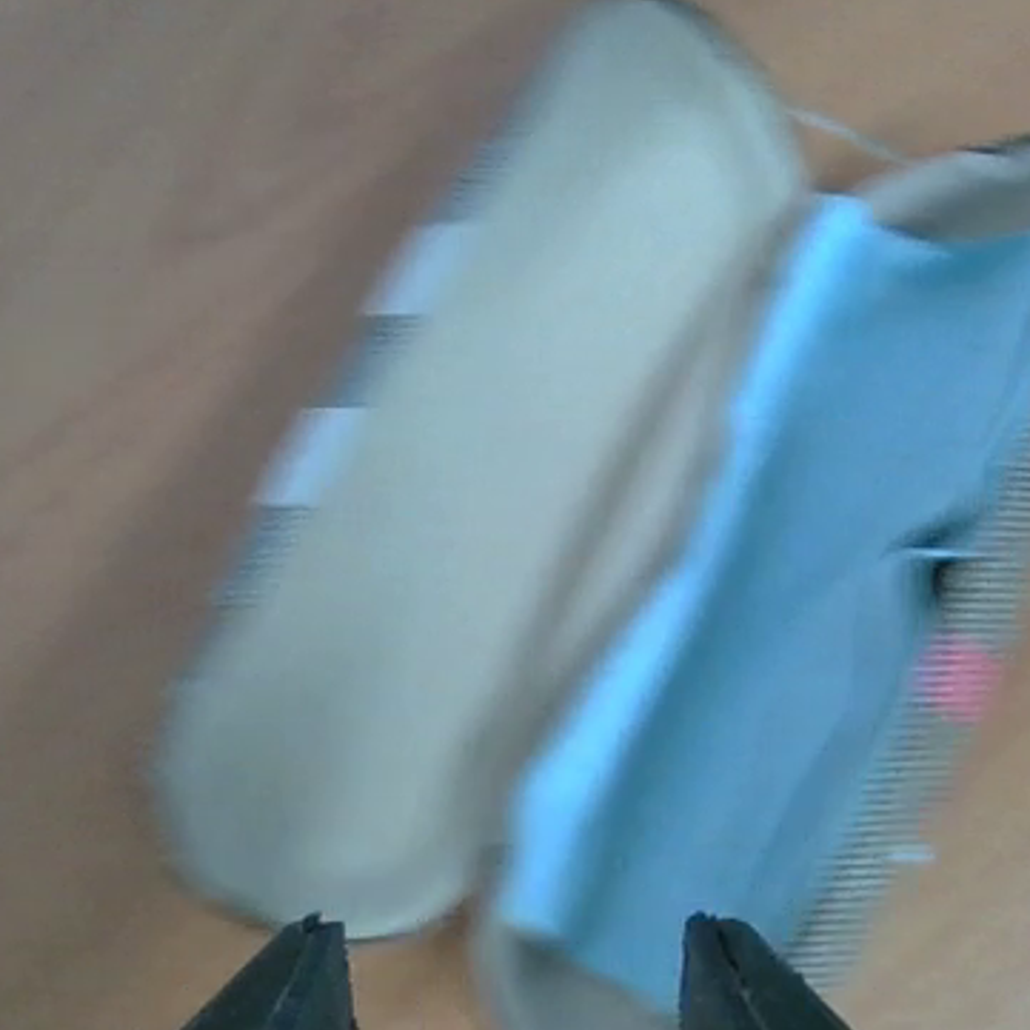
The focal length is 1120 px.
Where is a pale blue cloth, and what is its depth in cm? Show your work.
Position in the image: (694, 786)
Edge pixels: (599, 975), (971, 243)
Span in pixels = √((971 - 599)² + (975 - 243)²) = 821 px
Physical span ≈ 13.1 cm
Distance from the camera = focal length × physical span / span in pixels = 1120 × 13.1 / 821 = 17.9 cm
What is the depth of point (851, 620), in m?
0.157
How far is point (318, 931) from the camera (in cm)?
9.1
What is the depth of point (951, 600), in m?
0.143
